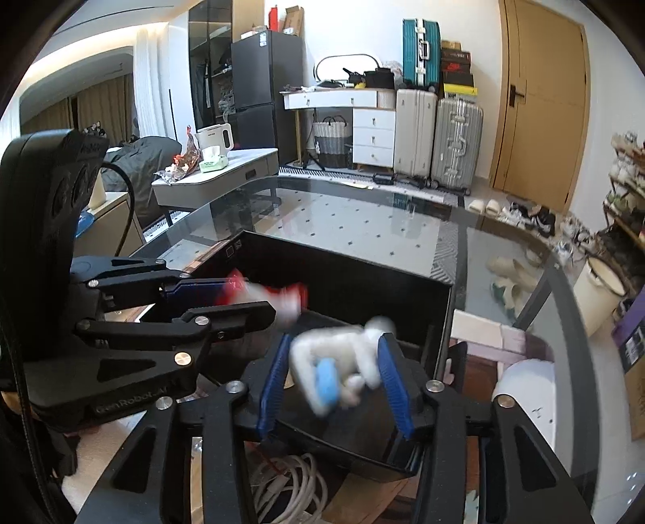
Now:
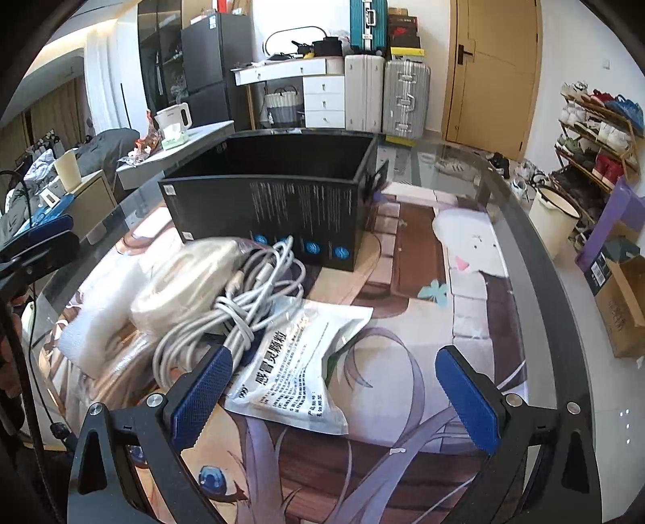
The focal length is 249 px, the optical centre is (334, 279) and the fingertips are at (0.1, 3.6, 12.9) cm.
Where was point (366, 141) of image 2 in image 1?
[443, 288]
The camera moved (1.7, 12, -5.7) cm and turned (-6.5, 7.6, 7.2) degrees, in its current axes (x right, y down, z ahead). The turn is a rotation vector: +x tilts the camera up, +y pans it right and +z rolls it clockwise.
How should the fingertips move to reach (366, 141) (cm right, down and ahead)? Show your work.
Same point in image 1: (443, 288)
Lens distortion: too large to triangulate
Depth by eye ≈ 21.6 cm
Right of the camera ≈ 3.1 cm
Down from the camera ≈ -13.6 cm
Offset = (right, down, depth) - fingertips = (3.1, -13.6, 21.6) - (0.1, 3.6, 12.9) = (3.0, -17.2, 8.7) cm
Between the fingers? no
